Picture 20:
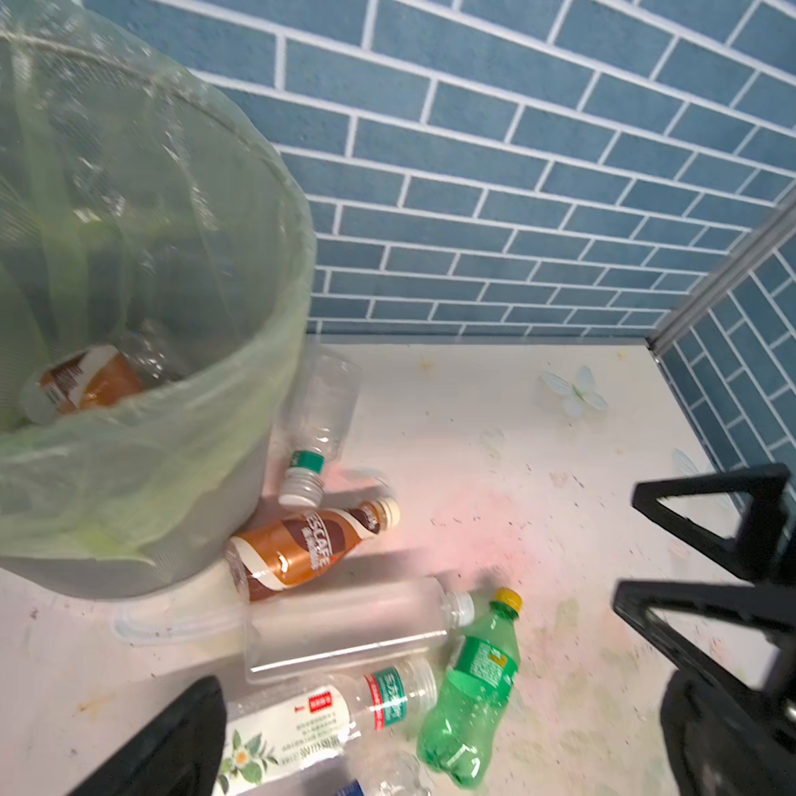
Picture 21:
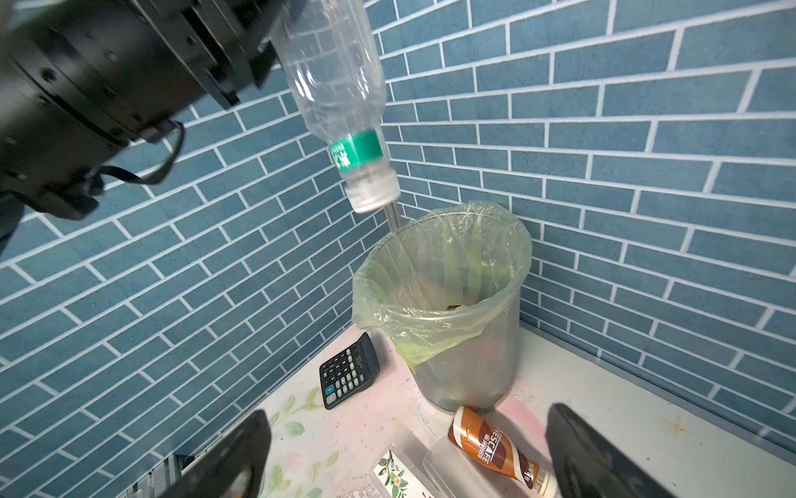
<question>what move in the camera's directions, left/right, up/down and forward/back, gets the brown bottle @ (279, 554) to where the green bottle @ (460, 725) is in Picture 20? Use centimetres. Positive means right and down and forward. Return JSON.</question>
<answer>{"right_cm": 15.5, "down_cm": 13.5, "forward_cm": -0.3}</answer>
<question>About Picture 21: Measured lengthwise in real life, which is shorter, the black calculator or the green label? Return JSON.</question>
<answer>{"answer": "green label"}</answer>
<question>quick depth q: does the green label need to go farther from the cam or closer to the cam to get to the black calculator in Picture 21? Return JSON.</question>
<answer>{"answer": "farther"}</answer>
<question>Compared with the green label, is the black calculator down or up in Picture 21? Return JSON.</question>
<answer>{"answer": "down"}</answer>
